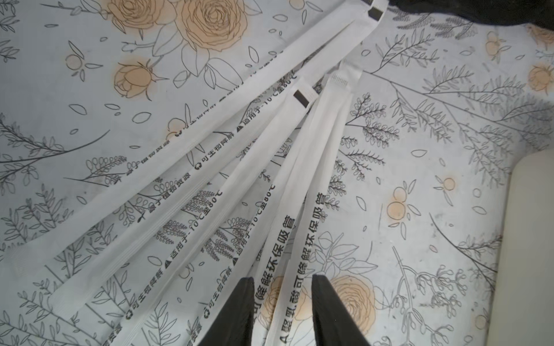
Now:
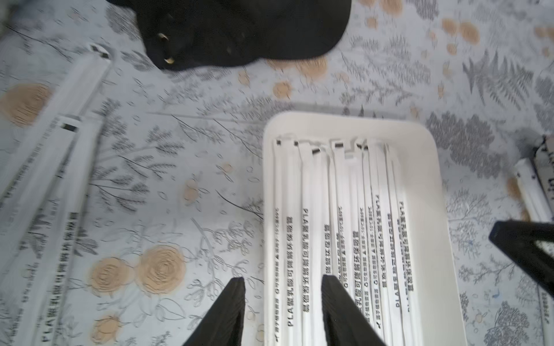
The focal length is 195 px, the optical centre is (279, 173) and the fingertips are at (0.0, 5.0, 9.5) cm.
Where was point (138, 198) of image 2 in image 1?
[330, 199]
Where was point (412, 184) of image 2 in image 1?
out of view
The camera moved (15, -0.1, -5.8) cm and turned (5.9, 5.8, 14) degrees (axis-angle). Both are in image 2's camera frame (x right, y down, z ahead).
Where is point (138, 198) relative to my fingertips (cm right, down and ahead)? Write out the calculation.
In image 1: (330, 199)
Lens distortion: small
Corrected for the turn = (330, 199) rotated by (-5.9, -5.8, -14) degrees = (317, 208)
Shift in x = 317 - 138 = 179 px
Pixels from centre = 317 - 279 = 38 px
Depth = (focal length · move right - pixels from centre · move ahead) / shift = (195 · 15 - 38 · (-5.8)) / 179 = (2925 - (-220.4)) / 179 = 3145.4 / 179 = 17.6 cm
Right of the camera ≈ -12.8 cm
Down from the camera ≈ 2.1 cm
From the fingertips = (right, down, depth) - fingertips = (-12.8, 2.1, 17.6) - (0.0, 5.0, 9.5) = (-12.8, -2.9, 8.1) cm
Is that point where the fingertips would close? no
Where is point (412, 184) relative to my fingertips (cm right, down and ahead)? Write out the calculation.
In image 1: out of view, so can't triangulate
Estimated depth ≈ 22.6 cm
Right of the camera ≈ 15.4 cm
Down from the camera ≈ 1.1 cm
From the fingertips = (right, down, depth) - fingertips = (15.4, 1.1, 22.6) - (0.0, 5.0, 9.5) = (15.4, -3.9, 13.1) cm
Is that point where the fingertips would close? no
